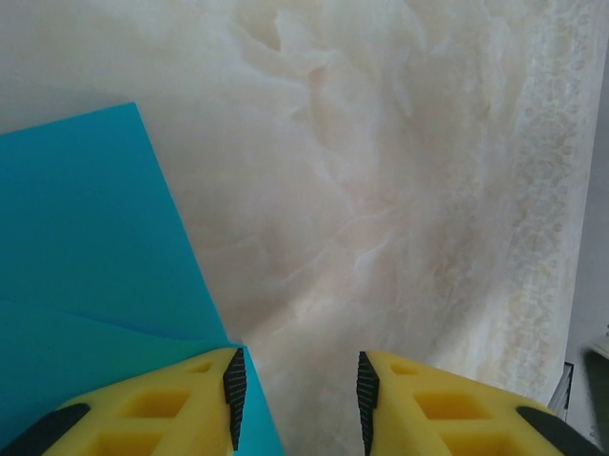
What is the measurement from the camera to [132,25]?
0.070 meters

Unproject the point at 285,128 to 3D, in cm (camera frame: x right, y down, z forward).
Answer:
(-0.3, -2.8, 10.1)

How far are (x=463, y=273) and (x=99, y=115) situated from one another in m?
0.195

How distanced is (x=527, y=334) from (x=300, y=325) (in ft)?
1.039

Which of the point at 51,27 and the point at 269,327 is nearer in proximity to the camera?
the point at 51,27

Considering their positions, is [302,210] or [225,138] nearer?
[225,138]

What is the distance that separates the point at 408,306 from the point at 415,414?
0.107 meters

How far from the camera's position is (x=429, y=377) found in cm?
7.5

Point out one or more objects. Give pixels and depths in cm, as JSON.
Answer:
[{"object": "paper plane", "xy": [86, 256], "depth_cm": 6.7}]

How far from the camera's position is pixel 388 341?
156 millimetres

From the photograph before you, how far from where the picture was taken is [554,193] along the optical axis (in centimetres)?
34.4

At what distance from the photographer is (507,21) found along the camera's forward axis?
0.673ft

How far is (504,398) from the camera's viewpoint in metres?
0.067

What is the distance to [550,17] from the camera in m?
0.261

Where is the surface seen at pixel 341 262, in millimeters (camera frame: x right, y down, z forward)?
(14, 11, 126)

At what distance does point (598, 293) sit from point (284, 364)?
0.636m

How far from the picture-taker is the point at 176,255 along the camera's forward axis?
0.081 metres
